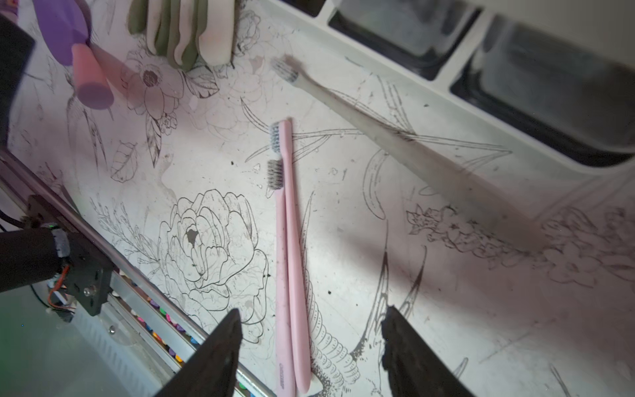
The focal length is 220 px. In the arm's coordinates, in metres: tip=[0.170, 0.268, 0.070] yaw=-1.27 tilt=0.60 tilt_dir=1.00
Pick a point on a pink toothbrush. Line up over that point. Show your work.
Pink toothbrush: at (281, 128)
Going straight down, the gripper lands at: (350, 273)
Offset right in the picture ≈ -0.048 m
Offset up in the picture ≈ 0.093 m
Picture right, in the arm's axes = (cos(yaw), sin(yaw)) = (cos(-1.27), sin(-1.27)) = (0.296, -0.955)
Picture up, in the arm's axes = (-sin(yaw), cos(yaw)) = (0.955, 0.296)
Move = offset right * picture right + offset up * picture up = -0.048 * (0.296, -0.955) + 0.093 * (0.955, 0.296) = (0.075, 0.073) m
Goal = tip + move = (0.170, 0.268) + (0.075, 0.073) = (0.245, 0.341) m
Distance to move = sqrt(0.075^2 + 0.073^2) = 0.105 m
Lined up to begin with (within 0.02 m)? 0.105 >= 0.02, so no
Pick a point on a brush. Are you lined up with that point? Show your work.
Brush: at (466, 191)
Going straight down, the gripper lands at: (350, 273)
Offset right in the picture ≈ 0.064 m
Offset up in the picture ≈ 0.052 m
Picture right, in the arm's axes = (cos(yaw), sin(yaw)) = (cos(-1.27), sin(-1.27)) = (0.296, -0.955)
Picture up, in the arm's axes = (-sin(yaw), cos(yaw)) = (0.955, 0.296)
Move = offset right * picture right + offset up * picture up = 0.064 * (0.296, -0.955) + 0.052 * (0.955, 0.296) = (0.069, -0.046) m
Goal = tip + move = (0.170, 0.268) + (0.069, -0.046) = (0.239, 0.222) m
Distance to move = sqrt(0.069^2 + (-0.046)^2) = 0.083 m
Lined up (within 0.02 m)? 0.083 >= 0.02, so no
